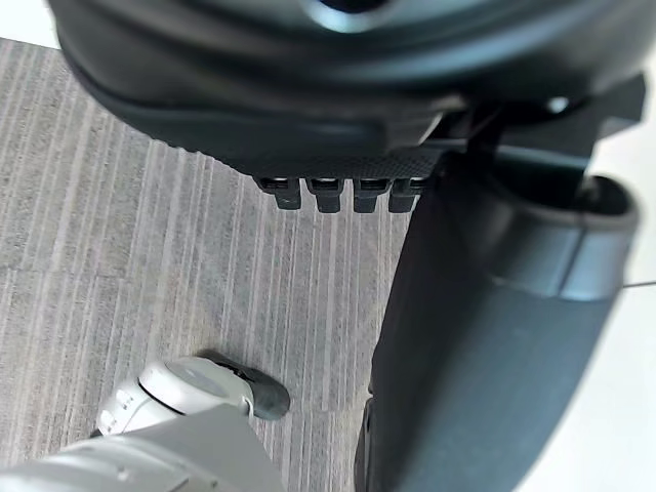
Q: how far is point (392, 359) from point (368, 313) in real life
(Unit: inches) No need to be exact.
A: The distance is about 24 inches.
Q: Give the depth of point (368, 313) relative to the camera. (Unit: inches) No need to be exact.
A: 26 inches or so.
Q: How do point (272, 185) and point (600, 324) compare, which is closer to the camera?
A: That's point (600, 324).
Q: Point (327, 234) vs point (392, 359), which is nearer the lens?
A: Point (392, 359) is nearer.
